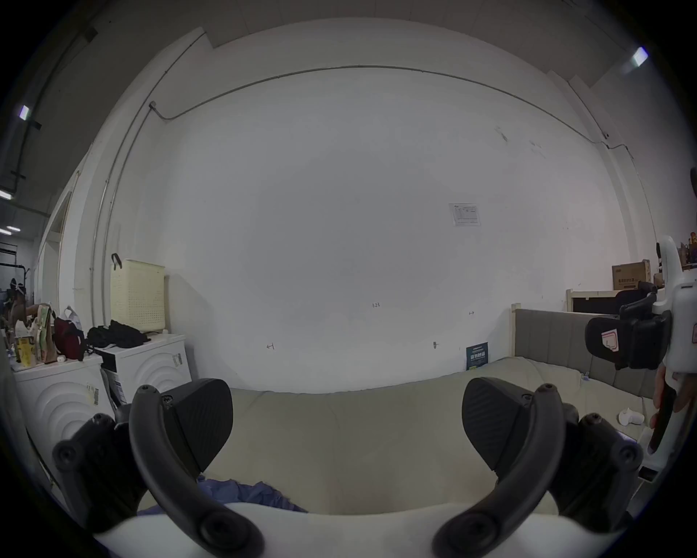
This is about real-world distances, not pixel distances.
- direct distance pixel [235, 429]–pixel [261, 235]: 106.0 cm
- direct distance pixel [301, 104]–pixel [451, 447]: 223.2 cm
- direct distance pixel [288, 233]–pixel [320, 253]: 23.5 cm
